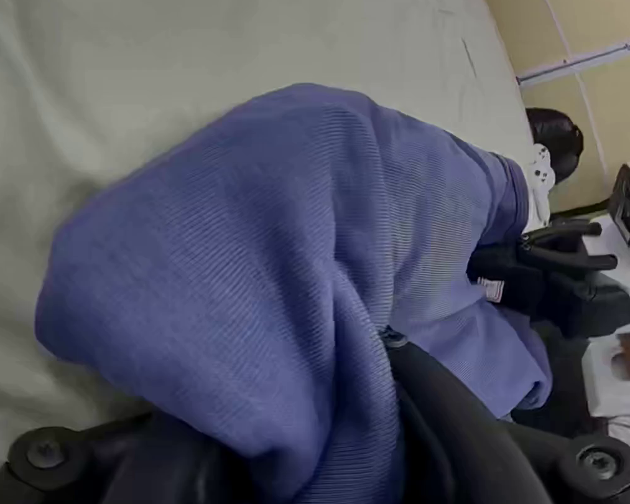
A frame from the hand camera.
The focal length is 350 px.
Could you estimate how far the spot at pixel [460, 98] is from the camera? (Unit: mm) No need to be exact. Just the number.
301
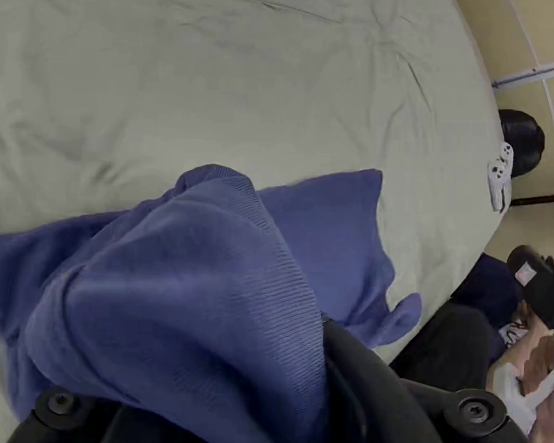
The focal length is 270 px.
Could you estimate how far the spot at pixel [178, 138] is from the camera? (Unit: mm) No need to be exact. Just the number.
159
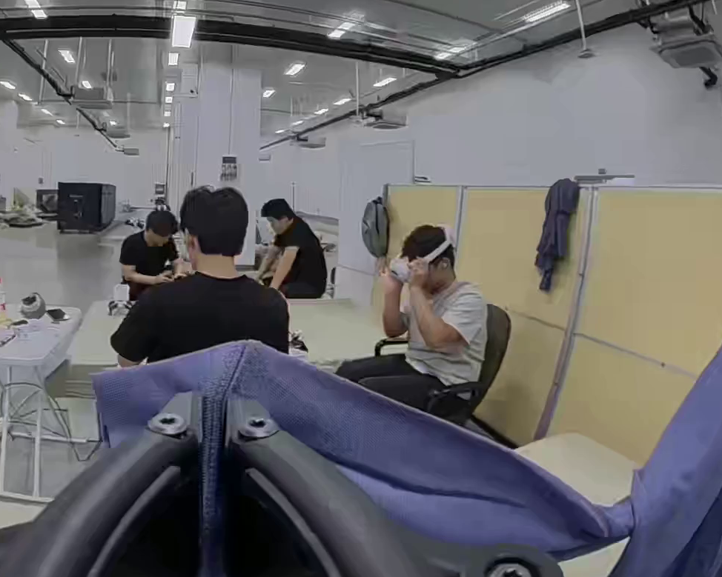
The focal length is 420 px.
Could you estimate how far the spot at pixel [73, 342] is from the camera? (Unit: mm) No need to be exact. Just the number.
1723
